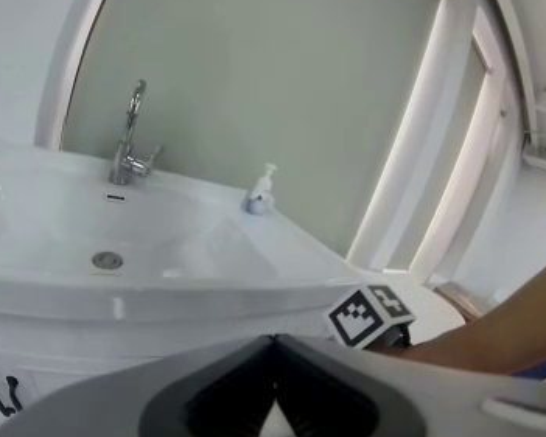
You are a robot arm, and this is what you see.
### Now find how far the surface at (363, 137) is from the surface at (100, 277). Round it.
51in

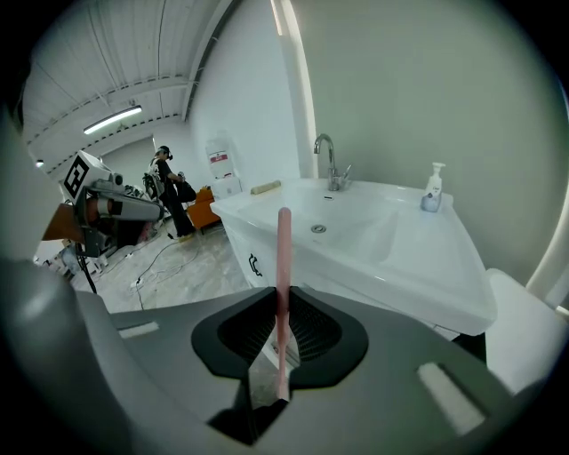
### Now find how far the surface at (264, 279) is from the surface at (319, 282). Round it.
16in

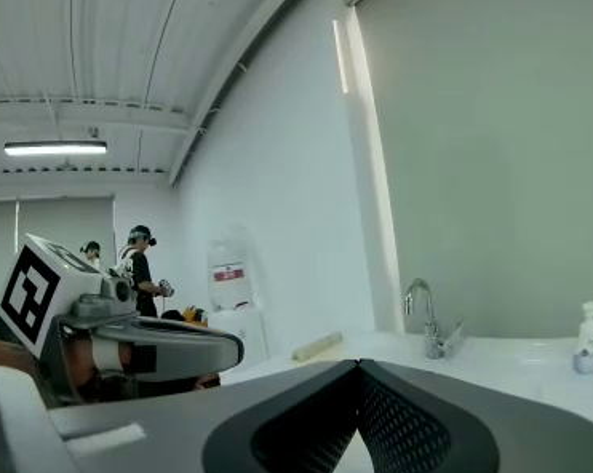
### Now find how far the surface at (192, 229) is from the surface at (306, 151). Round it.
99in

